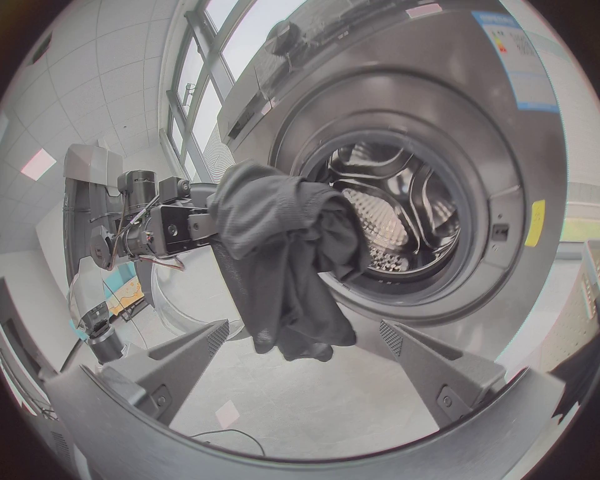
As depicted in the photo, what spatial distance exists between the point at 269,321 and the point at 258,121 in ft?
1.068

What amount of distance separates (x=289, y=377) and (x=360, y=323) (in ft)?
1.160

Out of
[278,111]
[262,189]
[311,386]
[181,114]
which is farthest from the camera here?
[181,114]

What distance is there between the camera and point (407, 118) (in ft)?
0.443

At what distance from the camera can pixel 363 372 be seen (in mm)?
412

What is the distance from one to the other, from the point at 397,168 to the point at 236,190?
1.472ft

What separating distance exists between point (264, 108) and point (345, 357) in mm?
729

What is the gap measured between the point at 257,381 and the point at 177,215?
0.685 meters

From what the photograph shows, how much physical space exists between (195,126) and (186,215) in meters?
2.555

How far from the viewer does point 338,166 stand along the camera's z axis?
1.746 feet

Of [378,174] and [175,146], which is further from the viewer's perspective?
[175,146]

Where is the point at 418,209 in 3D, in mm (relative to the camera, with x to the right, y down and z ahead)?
(351, -89, 413)

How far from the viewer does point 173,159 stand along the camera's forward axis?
101.05 inches

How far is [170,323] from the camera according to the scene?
303mm

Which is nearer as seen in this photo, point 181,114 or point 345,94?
point 345,94

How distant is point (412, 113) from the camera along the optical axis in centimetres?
12.7

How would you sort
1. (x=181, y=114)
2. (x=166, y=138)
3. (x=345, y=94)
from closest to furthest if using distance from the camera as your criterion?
1. (x=345, y=94)
2. (x=181, y=114)
3. (x=166, y=138)

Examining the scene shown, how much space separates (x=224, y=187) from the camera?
0.122 metres

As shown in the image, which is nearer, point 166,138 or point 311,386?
point 311,386

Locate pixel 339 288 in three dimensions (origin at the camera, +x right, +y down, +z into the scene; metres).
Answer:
(0.098, 0.122, 0.393)

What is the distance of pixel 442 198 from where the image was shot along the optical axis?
0.360m

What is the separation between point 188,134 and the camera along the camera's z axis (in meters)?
1.877

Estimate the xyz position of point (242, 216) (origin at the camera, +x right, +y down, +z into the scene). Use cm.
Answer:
(-4.1, -1.7, 11.0)
